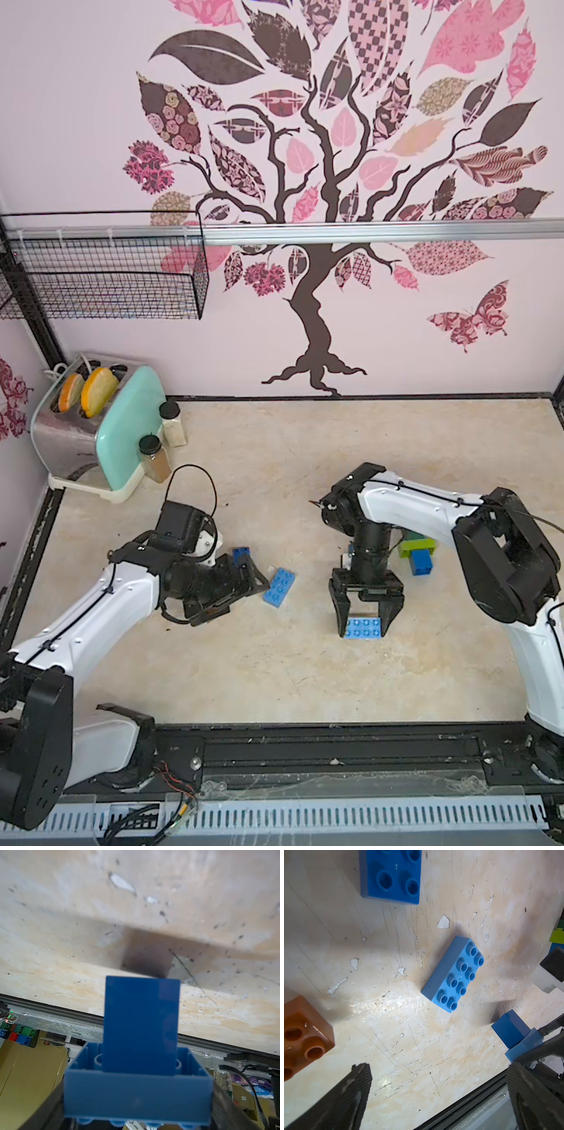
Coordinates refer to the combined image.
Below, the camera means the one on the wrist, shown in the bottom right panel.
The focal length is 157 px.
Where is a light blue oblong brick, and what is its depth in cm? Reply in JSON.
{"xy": [454, 974], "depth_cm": 14.1}
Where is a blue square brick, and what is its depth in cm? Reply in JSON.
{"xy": [391, 874], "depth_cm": 8.3}
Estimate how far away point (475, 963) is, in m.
0.150
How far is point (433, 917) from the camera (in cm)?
13.3
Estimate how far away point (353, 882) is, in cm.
9.4
